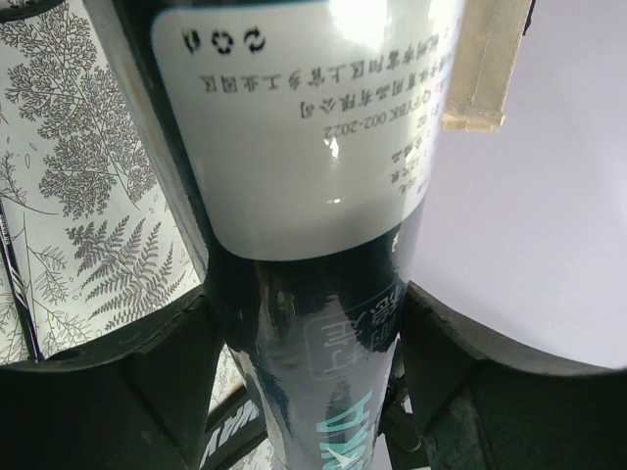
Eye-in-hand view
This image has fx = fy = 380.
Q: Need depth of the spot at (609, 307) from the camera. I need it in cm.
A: 73.3cm
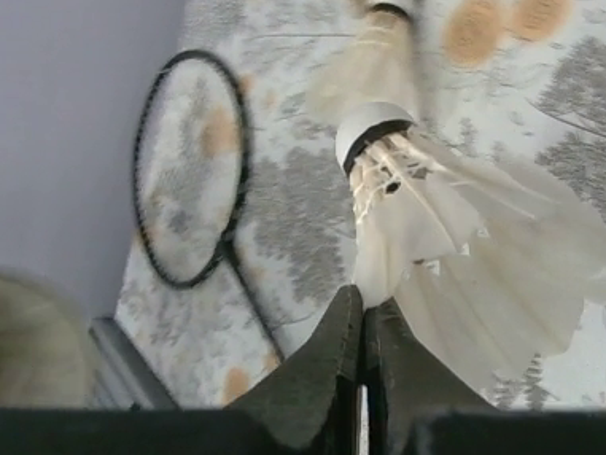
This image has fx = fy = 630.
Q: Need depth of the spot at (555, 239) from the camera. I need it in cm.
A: 14.9cm
